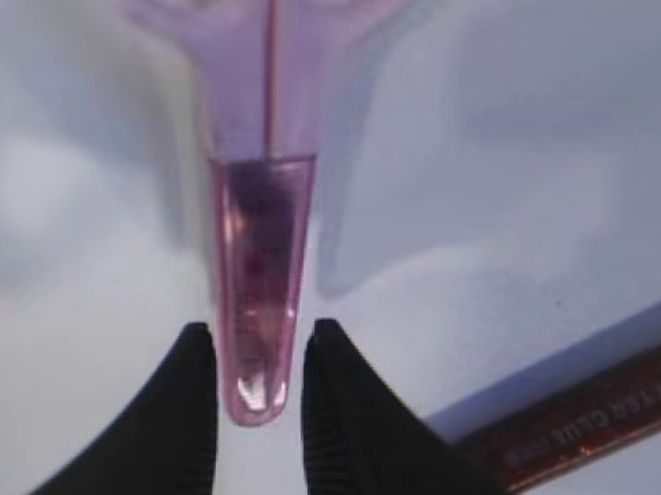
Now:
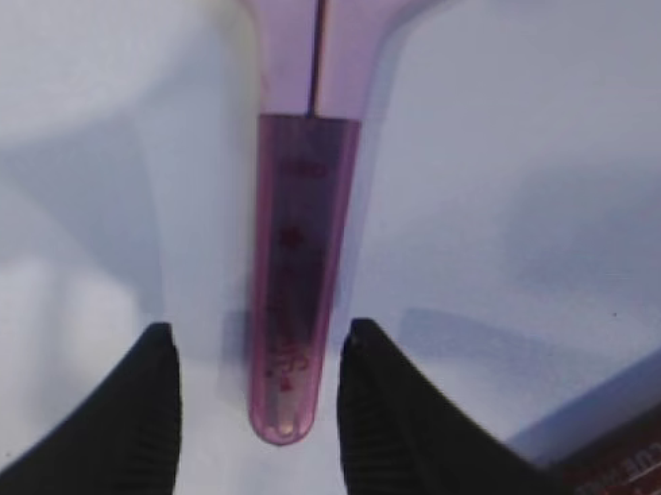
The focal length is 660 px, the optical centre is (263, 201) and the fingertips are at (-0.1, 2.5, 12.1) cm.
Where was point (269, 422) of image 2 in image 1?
[241, 405]
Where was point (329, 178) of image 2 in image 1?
[289, 210]
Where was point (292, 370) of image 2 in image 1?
[261, 359]
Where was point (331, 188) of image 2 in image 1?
[290, 217]
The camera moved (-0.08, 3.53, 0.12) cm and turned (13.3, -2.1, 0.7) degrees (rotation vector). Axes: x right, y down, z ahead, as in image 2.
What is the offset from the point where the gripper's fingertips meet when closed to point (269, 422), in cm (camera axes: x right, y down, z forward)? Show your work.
Same point in image 1: (241, 405)
Lens distortion: small
Without the rotation = (241, 405) rotated by (-13.3, 2.1, -0.7) degrees = (268, 589)
Disparity in y = 589 - 422 = 167 px
Pixels from centre = 589 - 201 = 388 px
Depth = (focal length · move down - pixels from centre · move ahead) / disparity = (660 · 3.53 - 388 · 0.12) / 167 = (2329.8 - 46.56) / 167 = 2283.24 / 167 = 13.7 cm
Right of the camera = (x - centre x) · depth / focal length = (269 - 263) · 13.7 / 660 = 0.1 cm
Down from the camera = (y - centre y) · depth / focal length = (422 - 201) · 13.7 / 660 = 4.6 cm
From the fingertips = (right, down, depth) - fingertips = (0.1, 4.6, 13.7) - (-0.1, 2.5, 12.1) = (0.2, 2.1, 1.6) cm
Would closing now pinch that exact spot? no
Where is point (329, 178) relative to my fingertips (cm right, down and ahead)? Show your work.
Same point in image 1: (289, 210)
Lens distortion: small
Without the rotation = (289, 210) rotated by (-13.3, 2.1, -0.7) degrees = (316, 366)
Disparity in y = 366 - 178 = 188 px
Pixels from centre = 366 - 201 = 165 px
Depth = (focal length · move down - pixels from centre · move ahead) / disparity = (660 · 3.53 - 165 · 0.12) / 188 = (2329.8 - 19.8) / 188 = 2310 / 188 = 12.3 cm
Right of the camera = (x - centre x) · depth / focal length = (329 - 263) · 12.3 / 660 = 1.2 cm
Down from the camera = (y - centre y) · depth / focal length = (178 - 201) · 12.3 / 660 = -0.4 cm
From the fingertips = (right, down, depth) - fingertips = (1.2, -0.4, 12.3) - (-0.1, 2.5, 12.1) = (1.3, -2.9, 0.2) cm
Would closing now pinch that exact spot? no
